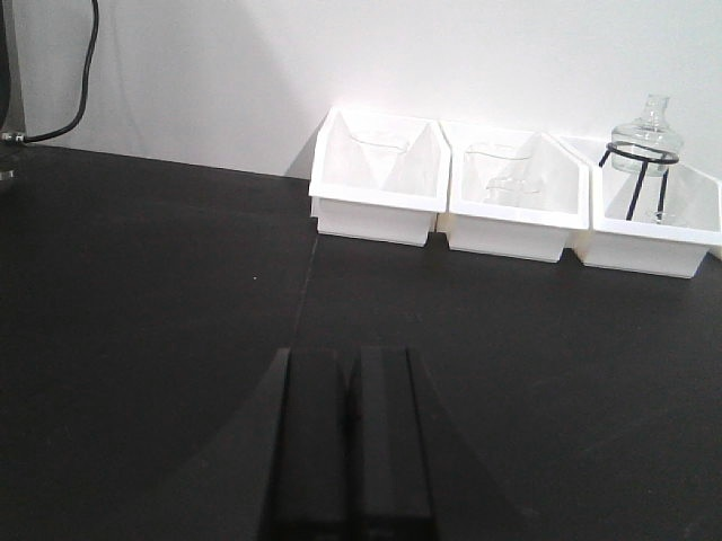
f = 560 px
**Question:** From the camera's point of view, which is nearer: the spot at pixel x=388, y=426 or the spot at pixel x=134, y=452?
**Answer:** The spot at pixel x=388, y=426.

**Question:** What's the camera depth reading for the spot at pixel x=539, y=494?
**Answer:** Approximately 328 millimeters.

**Question:** closer one? the spot at pixel x=458, y=291 / the spot at pixel x=38, y=67
**Answer:** The spot at pixel x=458, y=291.

**Question:** Say which is more distant from the camera: the spot at pixel x=389, y=401 or the spot at pixel x=82, y=448.
**Answer:** The spot at pixel x=82, y=448.

